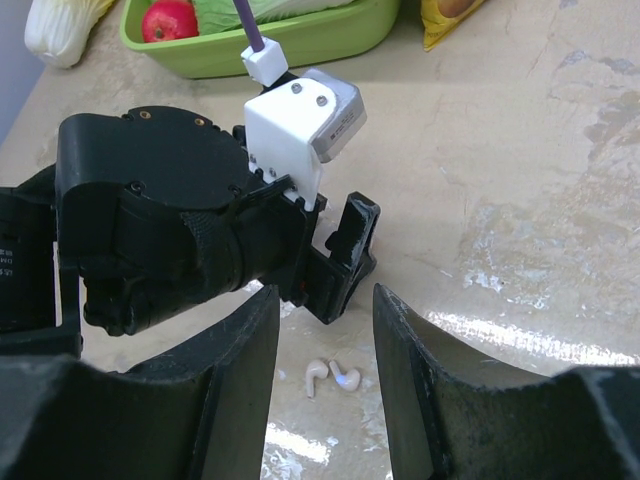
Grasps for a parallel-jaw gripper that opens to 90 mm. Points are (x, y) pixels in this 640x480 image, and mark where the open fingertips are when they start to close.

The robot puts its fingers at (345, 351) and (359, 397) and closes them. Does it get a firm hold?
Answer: Yes

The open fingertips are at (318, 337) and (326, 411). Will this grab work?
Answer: Yes

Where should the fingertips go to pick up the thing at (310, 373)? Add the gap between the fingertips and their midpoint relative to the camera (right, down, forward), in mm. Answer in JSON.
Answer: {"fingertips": [[292, 365], [380, 382]], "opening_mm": 78, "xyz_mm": [6, 107, 329]}

